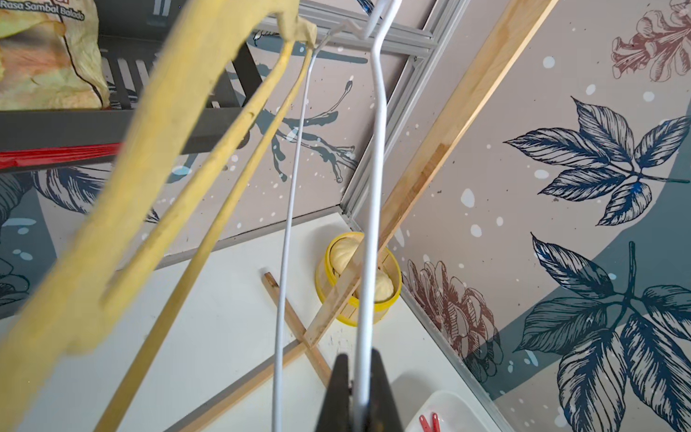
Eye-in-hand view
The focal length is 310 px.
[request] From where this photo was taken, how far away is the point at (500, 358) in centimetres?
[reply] 64.3 cm.
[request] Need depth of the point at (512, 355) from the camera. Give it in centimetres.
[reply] 62.3 cm.
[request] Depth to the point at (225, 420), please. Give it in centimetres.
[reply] 44.5 cm.
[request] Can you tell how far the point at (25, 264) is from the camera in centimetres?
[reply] 44.3 cm.
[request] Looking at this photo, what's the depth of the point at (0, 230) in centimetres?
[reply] 39.9 cm.
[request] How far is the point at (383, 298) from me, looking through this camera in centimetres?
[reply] 60.0 cm.
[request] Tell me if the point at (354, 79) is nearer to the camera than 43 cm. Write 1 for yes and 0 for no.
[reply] 0
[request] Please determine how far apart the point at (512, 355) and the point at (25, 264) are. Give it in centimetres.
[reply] 79.9 cm.
